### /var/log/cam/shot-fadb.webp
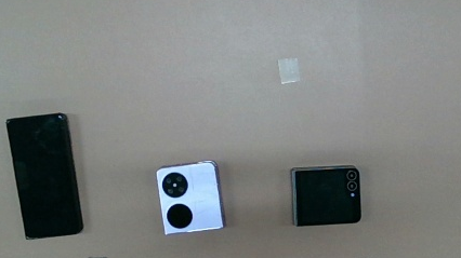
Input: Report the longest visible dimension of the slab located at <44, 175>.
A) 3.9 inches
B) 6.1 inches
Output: B)
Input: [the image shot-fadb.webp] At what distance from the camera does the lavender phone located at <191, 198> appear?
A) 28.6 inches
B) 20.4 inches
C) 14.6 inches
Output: B)
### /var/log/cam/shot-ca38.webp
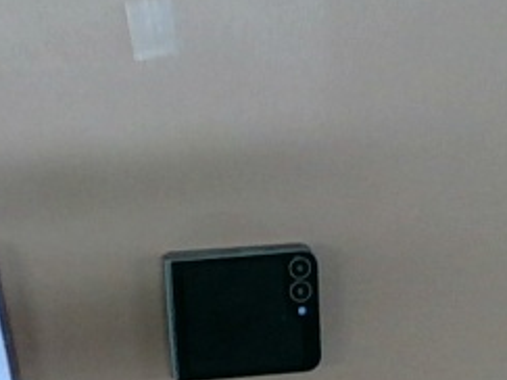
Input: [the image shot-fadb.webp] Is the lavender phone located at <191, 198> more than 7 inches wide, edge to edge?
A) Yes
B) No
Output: B)
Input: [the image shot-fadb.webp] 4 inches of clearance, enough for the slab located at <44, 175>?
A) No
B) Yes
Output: B)
